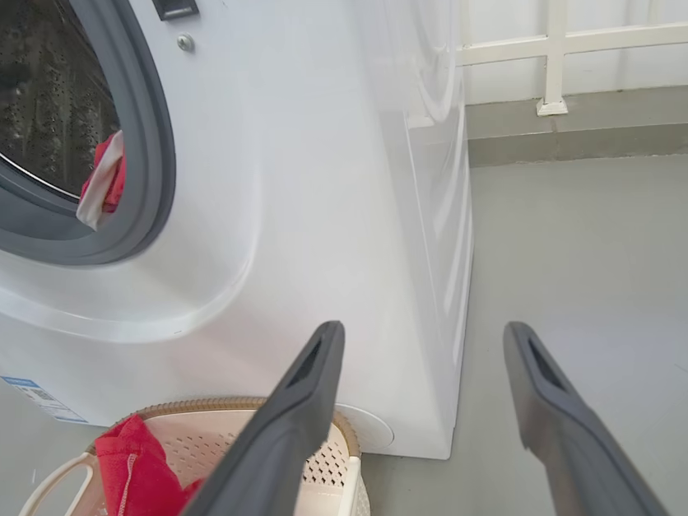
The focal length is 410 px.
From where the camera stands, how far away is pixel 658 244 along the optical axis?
2.178 feet

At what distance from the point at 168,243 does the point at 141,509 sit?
0.859ft

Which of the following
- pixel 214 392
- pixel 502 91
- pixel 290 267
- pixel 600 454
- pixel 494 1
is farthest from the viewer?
pixel 502 91

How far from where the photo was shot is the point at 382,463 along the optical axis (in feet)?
1.58

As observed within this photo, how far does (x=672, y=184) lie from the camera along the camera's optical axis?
31.35 inches

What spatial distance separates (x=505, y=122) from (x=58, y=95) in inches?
37.16

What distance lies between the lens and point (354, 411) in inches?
16.05

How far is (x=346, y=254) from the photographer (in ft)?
0.93

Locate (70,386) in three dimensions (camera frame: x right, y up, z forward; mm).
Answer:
(-351, -167, 559)

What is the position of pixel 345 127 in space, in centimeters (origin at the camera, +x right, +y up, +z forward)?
(0.1, 6.9, 22.8)

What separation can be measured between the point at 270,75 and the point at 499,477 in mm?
459

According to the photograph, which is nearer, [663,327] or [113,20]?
[113,20]

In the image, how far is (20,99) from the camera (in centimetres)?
63.2

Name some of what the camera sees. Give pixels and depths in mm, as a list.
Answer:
- machine [313, 218]: 272 mm
- white railing [625, 33]: 924 mm

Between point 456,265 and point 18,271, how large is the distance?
0.47m

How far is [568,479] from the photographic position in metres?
0.06

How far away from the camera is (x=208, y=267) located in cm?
36.0
